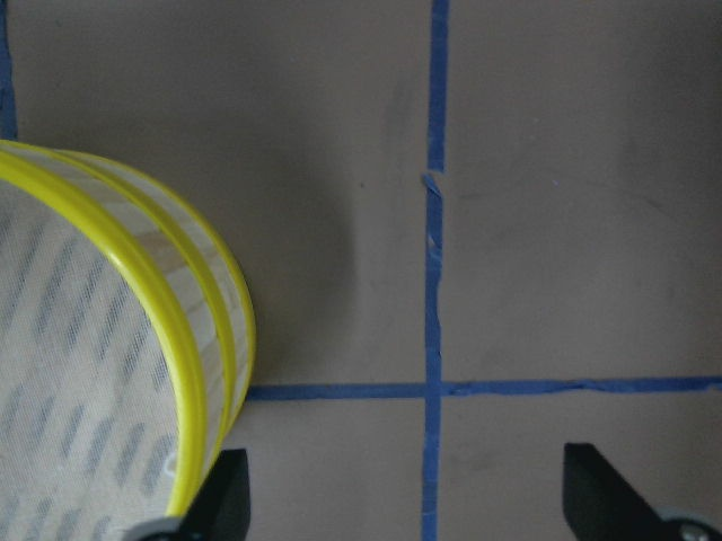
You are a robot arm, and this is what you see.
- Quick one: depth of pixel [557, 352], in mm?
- Pixel [557, 352] sits 315 millimetres from the camera.
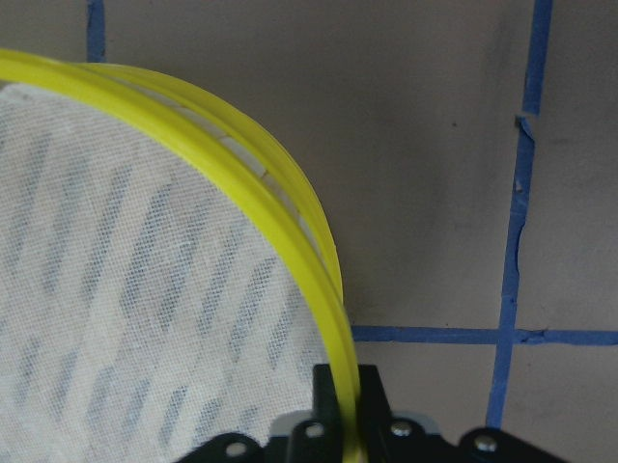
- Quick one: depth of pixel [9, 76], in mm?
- Pixel [9, 76] sits 117 millimetres from the camera.
